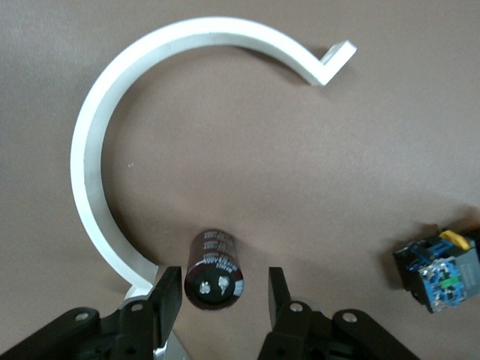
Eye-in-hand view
**Question:** How wide does the hand have to open to take the capacitor near (x=215, y=270)? Report lengths in inches.
**Answer:** 1.1 inches.

**Question:** How far away does the white C-shaped strip near (x=97, y=150) sit from the point where this was shot? Report lengths in inches.
**Answer:** 6.2 inches.

**Question:** Camera distance of the capacitor near (x=215, y=270)? Report lengths in inches.
**Answer:** 5.5 inches.

**Question:** Measure the straight-line distance from the white C-shaped strip near (x=97, y=150) to the capacitor near (x=215, y=270). Report lengths in inches.
**Answer:** 3.6 inches.

